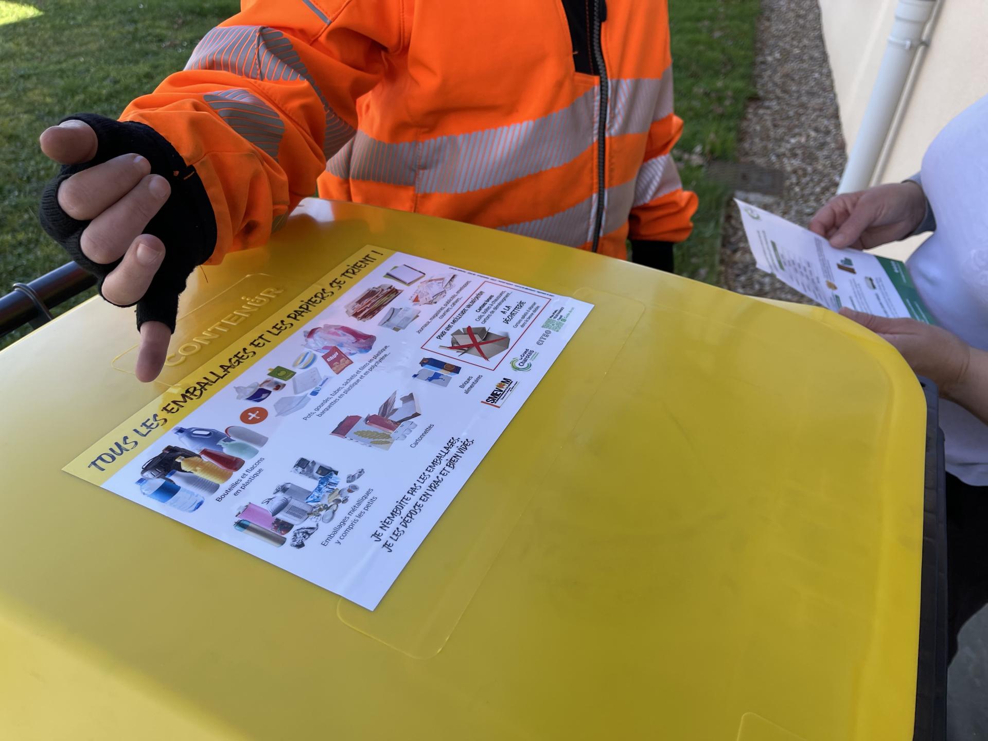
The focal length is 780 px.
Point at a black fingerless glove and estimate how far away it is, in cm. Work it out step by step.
Position in the image: (165, 224)
Endpoints: (90, 113), (173, 331)
Size in the image = √((173 − 90)² + (331 − 113)²) = 233 px
Actual size ≈ 14.0 cm
Distance from the camera = focal length × actual size ÷ size in the image = 780 × 14.0 ÷ 233 = 46.9 cm
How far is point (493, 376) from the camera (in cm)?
48.3
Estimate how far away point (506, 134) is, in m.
0.662
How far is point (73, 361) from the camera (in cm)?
49.3
